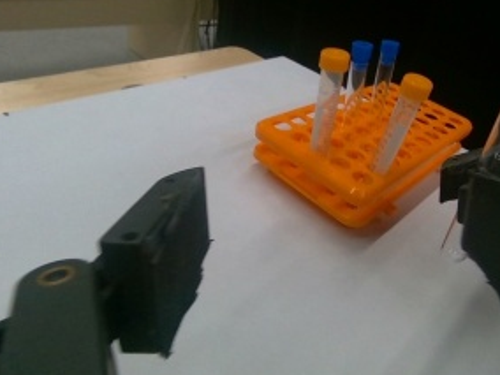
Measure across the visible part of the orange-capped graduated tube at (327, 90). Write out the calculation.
Real span ≈ 8.0 cm
Edge pixels: (316, 150), (336, 49)
Apparent span = √((336 - 316)² + (150 - 49)²) = 103 px
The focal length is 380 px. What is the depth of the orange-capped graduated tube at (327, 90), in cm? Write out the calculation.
Depth = focal length × real span / apparent span = 380 × 8.0 / 103 = 29.5 cm
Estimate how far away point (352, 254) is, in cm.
30.3
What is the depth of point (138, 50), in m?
2.08
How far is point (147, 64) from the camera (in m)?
0.54
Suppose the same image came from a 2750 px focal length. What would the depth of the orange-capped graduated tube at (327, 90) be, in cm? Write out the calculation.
Depth = focal length × real span / apparent span = 2750 × 8.0 / 103 = 213.6 cm
